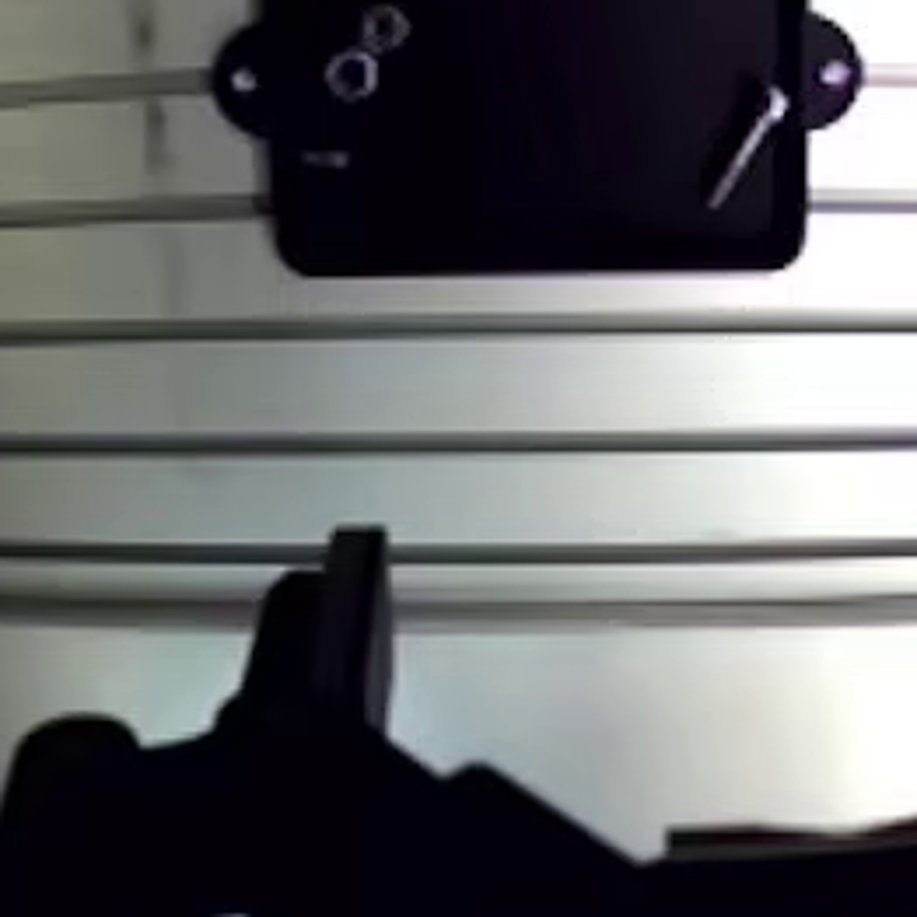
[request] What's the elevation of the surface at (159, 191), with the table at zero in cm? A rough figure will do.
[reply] 0cm
